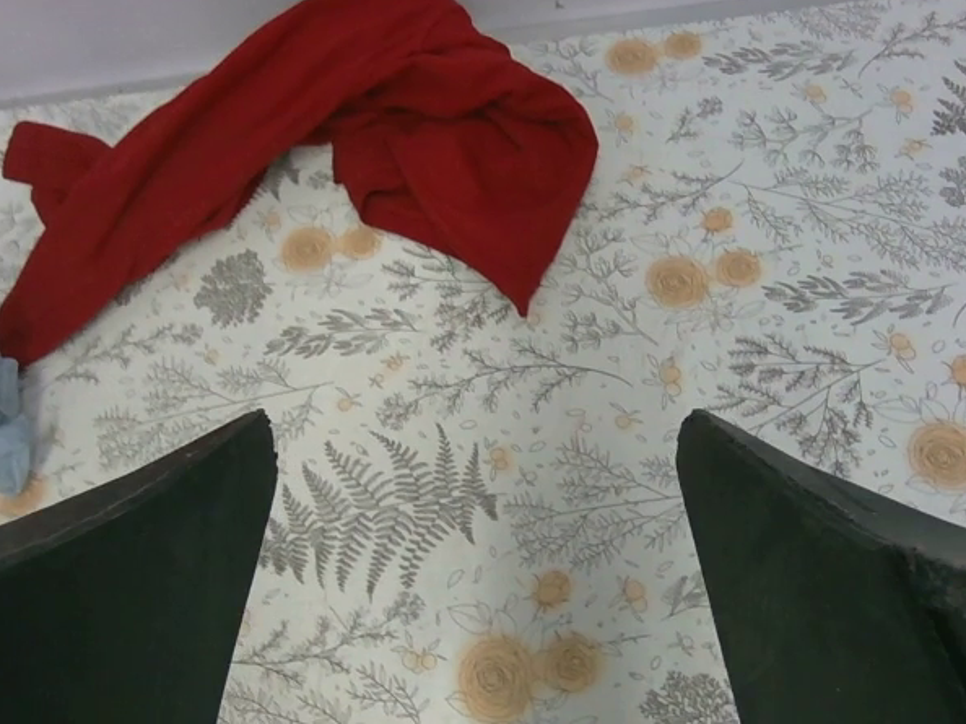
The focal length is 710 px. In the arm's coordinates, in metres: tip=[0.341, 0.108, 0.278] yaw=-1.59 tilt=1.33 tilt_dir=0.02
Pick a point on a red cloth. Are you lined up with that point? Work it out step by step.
Red cloth: at (368, 74)
Going straight down, the gripper lands at: (555, 586)
Error right in the picture ≈ -0.111 m
Error up in the picture ≈ 0.340 m
Picture right, in the arm's axes = (cos(yaw), sin(yaw)) = (cos(-1.59), sin(-1.59)) = (-0.019, -1.000)
Picture up, in the arm's axes = (-sin(yaw), cos(yaw)) = (1.000, -0.019)
Move = error right · picture right + error up · picture up = -0.111 · (-0.019, -1.000) + 0.340 · (1.000, -0.019) = (0.342, 0.105) m
Goal = tip + move = (0.341, 0.108) + (0.342, 0.105) = (0.683, 0.213) m
Distance to move = √(0.342² + 0.105²) = 0.358 m
Lined up (within 0.02 m)? 0.358 ≥ 0.02, so no
